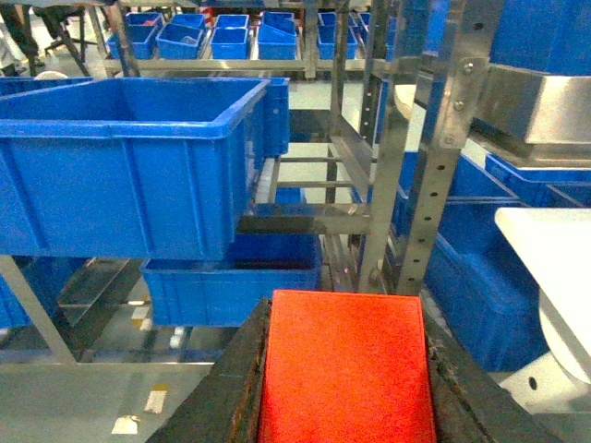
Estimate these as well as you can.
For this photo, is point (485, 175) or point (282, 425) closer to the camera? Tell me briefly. Closer: point (282, 425)
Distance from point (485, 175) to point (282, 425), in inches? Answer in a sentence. My estimate is 51 inches.
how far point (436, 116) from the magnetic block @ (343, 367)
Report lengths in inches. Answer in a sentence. I get 21 inches.
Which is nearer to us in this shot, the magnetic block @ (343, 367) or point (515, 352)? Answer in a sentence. The nearer one is the magnetic block @ (343, 367).
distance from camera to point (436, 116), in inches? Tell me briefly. Estimated at 22 inches.
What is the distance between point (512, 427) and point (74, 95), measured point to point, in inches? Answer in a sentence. My estimate is 31 inches.
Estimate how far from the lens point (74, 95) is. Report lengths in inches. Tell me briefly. Estimated at 26 inches.
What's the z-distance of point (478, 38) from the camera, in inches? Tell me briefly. Close to 19 inches.
